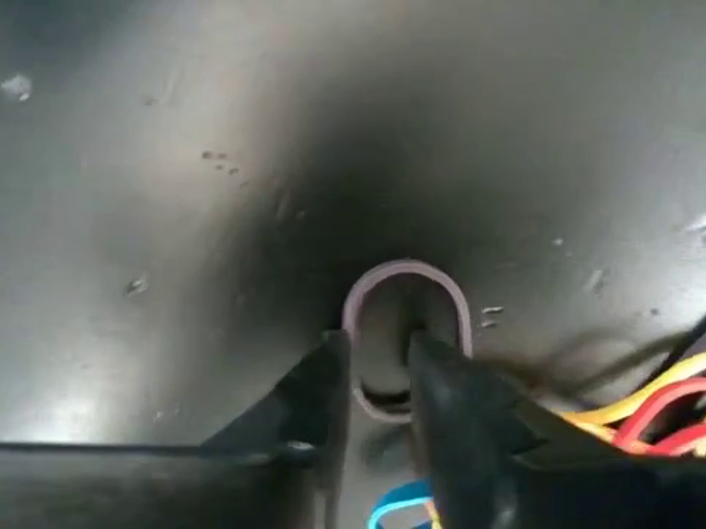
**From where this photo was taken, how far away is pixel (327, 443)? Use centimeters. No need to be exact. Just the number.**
7

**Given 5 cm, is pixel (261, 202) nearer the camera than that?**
no

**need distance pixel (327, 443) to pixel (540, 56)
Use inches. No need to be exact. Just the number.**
3

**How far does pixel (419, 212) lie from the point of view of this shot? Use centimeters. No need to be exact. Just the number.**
9

